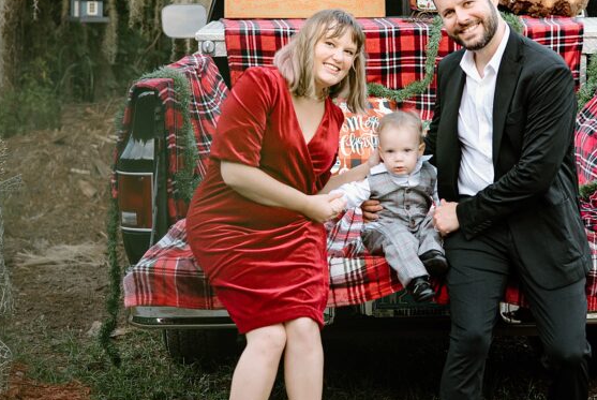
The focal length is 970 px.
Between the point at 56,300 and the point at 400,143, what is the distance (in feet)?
9.81

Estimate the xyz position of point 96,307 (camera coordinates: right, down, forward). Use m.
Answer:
(-1.14, 0.61, 5.70)

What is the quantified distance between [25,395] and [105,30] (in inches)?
199

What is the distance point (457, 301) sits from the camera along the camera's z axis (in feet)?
10.2

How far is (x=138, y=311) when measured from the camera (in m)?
3.42

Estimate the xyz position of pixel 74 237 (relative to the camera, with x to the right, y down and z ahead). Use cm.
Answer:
(-162, 27, 730)

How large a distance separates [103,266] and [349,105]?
141 inches

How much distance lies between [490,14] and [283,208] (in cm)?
92

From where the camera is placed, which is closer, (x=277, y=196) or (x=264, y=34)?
(x=277, y=196)

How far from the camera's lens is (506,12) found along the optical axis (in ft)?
15.7

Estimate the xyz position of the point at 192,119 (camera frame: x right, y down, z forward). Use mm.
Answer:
(-424, -325, 3993)

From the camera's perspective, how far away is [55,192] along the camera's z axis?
8042mm

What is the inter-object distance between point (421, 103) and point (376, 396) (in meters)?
1.46

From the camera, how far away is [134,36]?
30.1 ft

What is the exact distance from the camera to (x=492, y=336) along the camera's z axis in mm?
3270

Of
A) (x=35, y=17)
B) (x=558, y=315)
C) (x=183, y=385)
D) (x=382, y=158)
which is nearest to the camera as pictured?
(x=558, y=315)

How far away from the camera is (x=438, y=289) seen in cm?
332

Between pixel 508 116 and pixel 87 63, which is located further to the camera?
pixel 87 63

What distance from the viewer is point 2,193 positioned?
437 cm

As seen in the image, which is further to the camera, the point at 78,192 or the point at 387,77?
the point at 78,192

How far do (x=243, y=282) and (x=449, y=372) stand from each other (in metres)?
0.72

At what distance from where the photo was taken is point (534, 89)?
10.0ft

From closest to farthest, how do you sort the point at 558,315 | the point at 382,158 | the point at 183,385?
the point at 558,315 < the point at 382,158 < the point at 183,385
